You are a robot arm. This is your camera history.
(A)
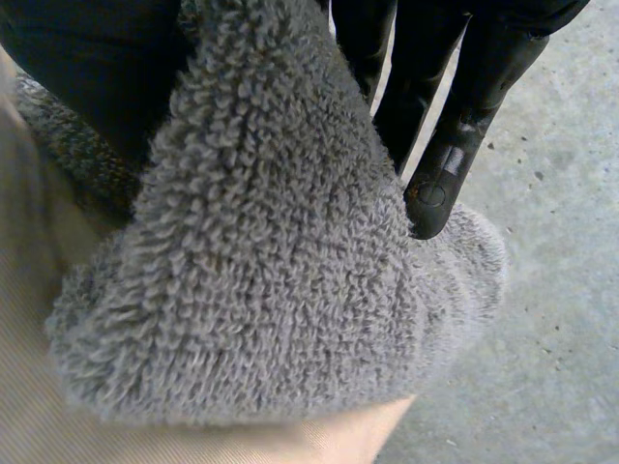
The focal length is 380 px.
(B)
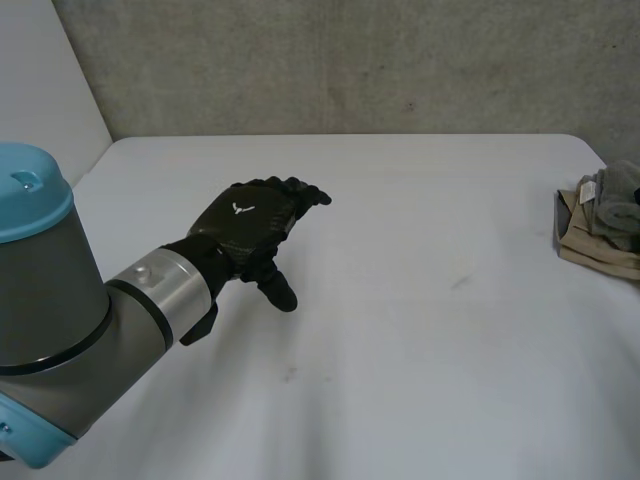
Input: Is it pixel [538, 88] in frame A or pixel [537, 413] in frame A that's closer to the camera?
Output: Pixel [538, 88] in frame A.
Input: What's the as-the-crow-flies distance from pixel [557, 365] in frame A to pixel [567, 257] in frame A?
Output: About 17.1 cm.
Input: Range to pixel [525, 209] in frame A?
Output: About 51.8 cm.
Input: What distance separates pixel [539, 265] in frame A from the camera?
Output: About 53.3 cm.
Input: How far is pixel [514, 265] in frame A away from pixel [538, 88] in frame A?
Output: About 23.9 cm.
